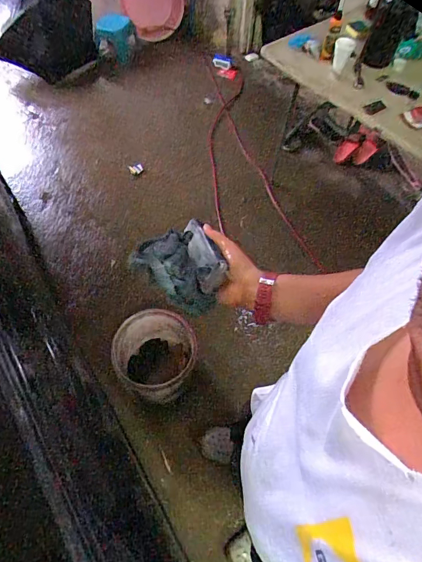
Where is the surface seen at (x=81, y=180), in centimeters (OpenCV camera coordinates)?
(-77.3, -60.0, 219.6)

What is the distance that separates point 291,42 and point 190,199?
1.057 metres

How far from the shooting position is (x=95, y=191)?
203.4 centimetres

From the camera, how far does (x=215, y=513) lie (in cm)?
136.7

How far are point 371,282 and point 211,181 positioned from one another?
202.8cm

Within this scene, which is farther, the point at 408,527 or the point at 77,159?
the point at 77,159

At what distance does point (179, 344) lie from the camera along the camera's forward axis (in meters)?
1.524

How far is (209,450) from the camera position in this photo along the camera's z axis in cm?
143.7

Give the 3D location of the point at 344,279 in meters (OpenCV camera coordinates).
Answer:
(0.191, -0.003, 0.542)

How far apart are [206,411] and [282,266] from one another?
1109 millimetres

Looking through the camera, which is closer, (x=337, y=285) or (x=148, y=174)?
(x=337, y=285)

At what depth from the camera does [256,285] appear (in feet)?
1.872

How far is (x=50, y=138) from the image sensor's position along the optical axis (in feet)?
7.542

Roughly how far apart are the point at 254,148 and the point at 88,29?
4.470 ft

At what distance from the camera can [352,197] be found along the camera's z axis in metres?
2.197

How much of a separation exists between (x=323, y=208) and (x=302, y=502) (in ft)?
6.817

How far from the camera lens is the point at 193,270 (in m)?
0.593

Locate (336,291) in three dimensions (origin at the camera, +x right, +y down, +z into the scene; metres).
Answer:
(0.179, 0.014, 0.540)

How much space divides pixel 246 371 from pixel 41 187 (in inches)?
60.38

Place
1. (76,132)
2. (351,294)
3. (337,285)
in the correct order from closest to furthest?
(351,294) → (337,285) → (76,132)

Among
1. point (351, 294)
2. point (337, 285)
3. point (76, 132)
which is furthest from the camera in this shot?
point (76, 132)

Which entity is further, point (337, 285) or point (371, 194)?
point (371, 194)

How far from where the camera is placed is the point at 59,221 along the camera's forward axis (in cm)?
201.8
